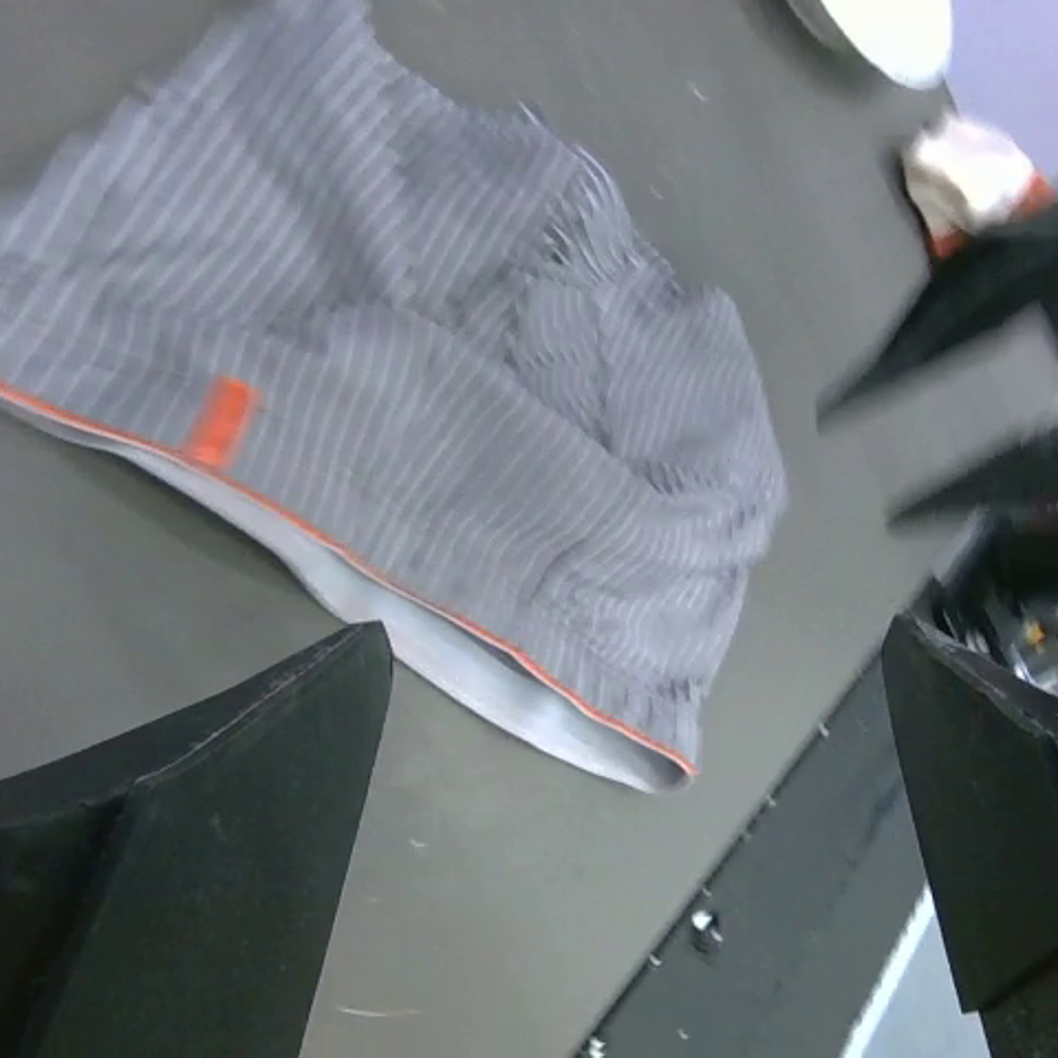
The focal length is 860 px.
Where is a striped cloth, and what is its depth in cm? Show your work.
Pixel: (362, 309)
Edge pixels: (78, 137), (748, 568)
Size in pixels = √((748 - 78)² + (568 - 137)²) = 797 px
Actual size ≈ 30.6 cm
Distance from the camera = focal length × actual size / size in pixels = 860 × 30.6 / 797 = 33.0 cm
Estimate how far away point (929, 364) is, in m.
0.26
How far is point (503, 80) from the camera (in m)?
0.37
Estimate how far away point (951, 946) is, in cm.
11.7
